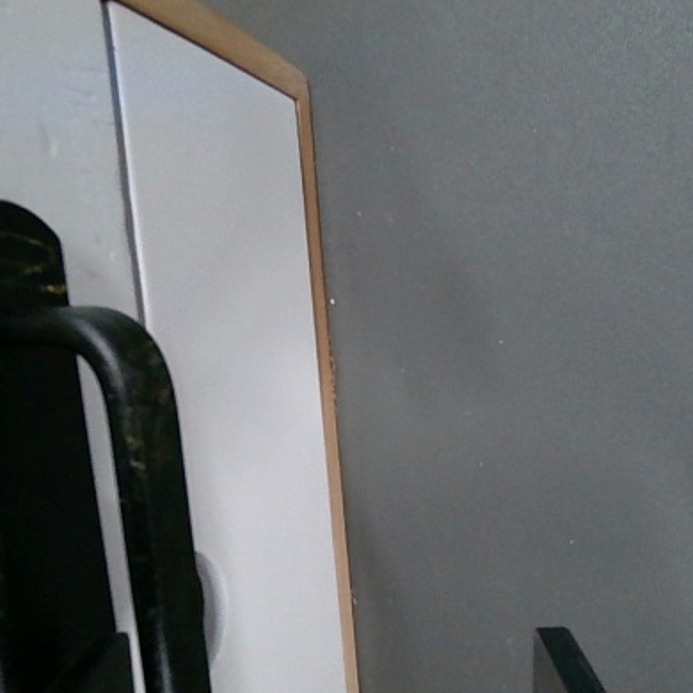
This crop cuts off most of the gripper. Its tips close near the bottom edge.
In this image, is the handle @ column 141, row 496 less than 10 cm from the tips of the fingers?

yes

